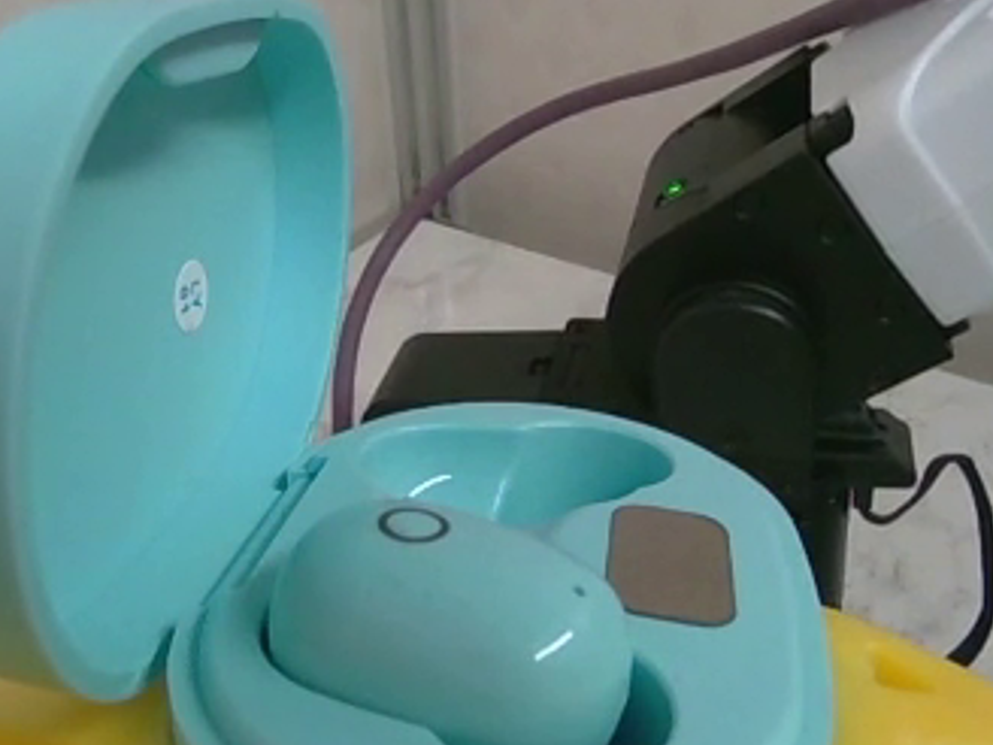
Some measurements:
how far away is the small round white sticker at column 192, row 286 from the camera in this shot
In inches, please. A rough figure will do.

4 in

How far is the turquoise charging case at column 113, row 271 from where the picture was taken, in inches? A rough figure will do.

3 in

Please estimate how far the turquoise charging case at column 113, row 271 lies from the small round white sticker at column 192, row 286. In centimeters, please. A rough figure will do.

1 cm

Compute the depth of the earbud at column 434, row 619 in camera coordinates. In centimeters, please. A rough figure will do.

7 cm

